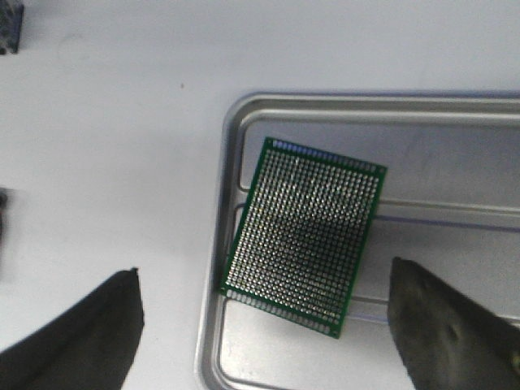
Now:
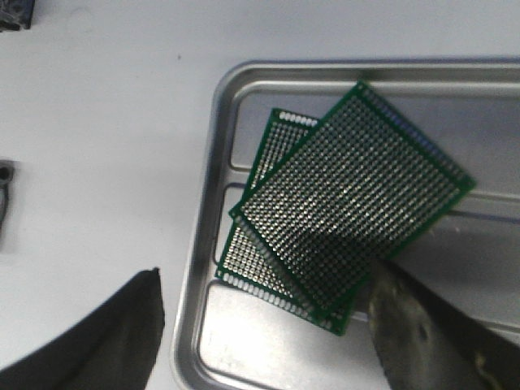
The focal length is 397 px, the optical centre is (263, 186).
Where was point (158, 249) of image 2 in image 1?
[170, 269]
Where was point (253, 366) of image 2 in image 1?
[272, 371]
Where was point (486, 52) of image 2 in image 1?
[461, 87]
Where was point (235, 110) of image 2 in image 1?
[241, 136]
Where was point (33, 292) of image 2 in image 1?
[37, 319]
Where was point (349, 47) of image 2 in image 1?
[345, 81]
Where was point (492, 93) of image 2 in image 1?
[469, 122]
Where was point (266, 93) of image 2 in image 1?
[270, 121]
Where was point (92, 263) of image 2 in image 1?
hidden
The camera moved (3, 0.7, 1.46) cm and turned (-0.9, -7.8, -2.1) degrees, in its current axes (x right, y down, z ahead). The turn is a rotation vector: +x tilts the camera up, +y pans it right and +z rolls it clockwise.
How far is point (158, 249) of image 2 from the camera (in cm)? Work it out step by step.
In image 1: (170, 269)
Lens distortion: small
Without the rotation = (170, 269) rotated by (0.9, 7.8, 2.1) degrees = (223, 258)
Shift in x = 223 - 158 = 65 px
Pixels from centre = 223 - 263 = -40 px
Depth = (focal length × move right - pixels from centre × move ahead) / shift = (397 × 3 - (-40) × 1.46) / 65 = (1191 - (-58.4)) / 65 = 1249.4 / 65 = 19.2 cm
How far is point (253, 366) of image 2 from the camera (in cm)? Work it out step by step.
In image 1: (272, 371)
Lens distortion: small
Without the rotation = (272, 371) rotated by (0.9, 7.8, 2.1) degrees = (320, 367)
Shift in x = 320 - 253 = 67 px
Pixels from centre = 320 - 263 = 57 px
Depth = (focal length × move right - pixels from centre × move ahead) / shift = (397 × 3 - 57 × 1.46) / 67 = (1191 - 83.22) / 67 = 1107.78 / 67 = 16.5 cm
